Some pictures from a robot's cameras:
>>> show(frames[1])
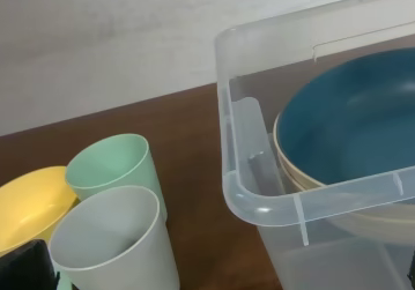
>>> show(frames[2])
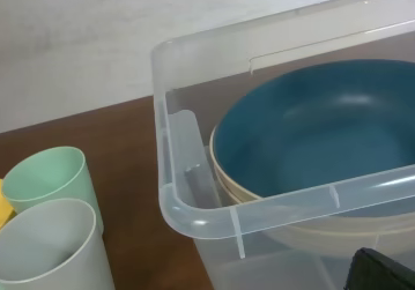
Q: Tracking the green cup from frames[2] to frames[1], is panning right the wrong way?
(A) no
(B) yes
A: (A)
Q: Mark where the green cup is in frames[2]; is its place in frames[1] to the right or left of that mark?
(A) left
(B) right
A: (B)
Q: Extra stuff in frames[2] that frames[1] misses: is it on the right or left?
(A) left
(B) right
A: (B)
